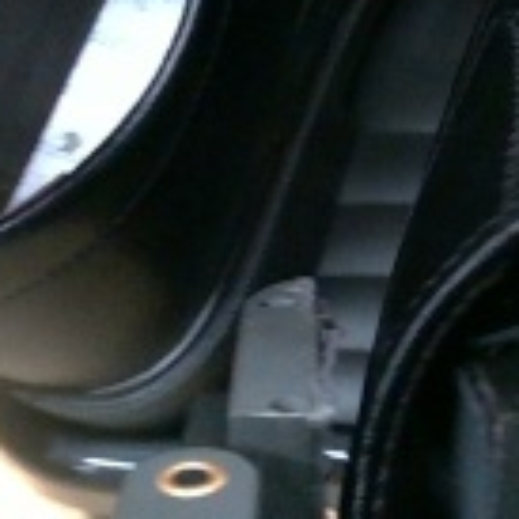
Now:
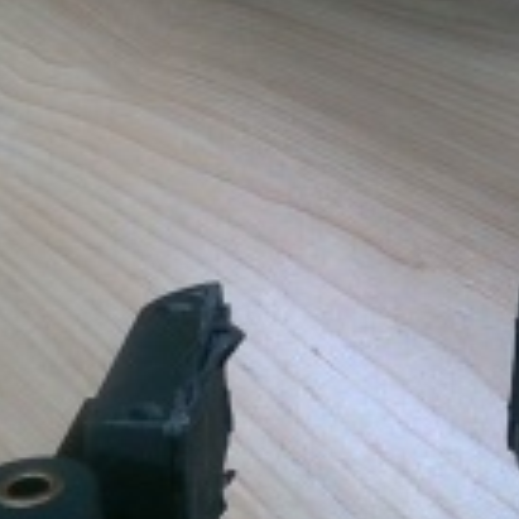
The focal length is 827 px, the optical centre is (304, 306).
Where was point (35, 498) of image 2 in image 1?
on the gripper
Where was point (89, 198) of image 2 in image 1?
out of view
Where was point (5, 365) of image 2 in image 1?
out of view
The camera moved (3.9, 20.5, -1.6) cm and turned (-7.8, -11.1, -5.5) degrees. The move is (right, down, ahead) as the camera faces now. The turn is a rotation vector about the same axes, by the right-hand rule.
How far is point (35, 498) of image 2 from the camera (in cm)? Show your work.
Same point in image 1: it moves with the camera, so can't triangulate
Depth ≈ 6.9 cm
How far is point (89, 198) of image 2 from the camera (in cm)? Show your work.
Same point in image 1: out of view, so can't triangulate
Depth ≈ 25.2 cm
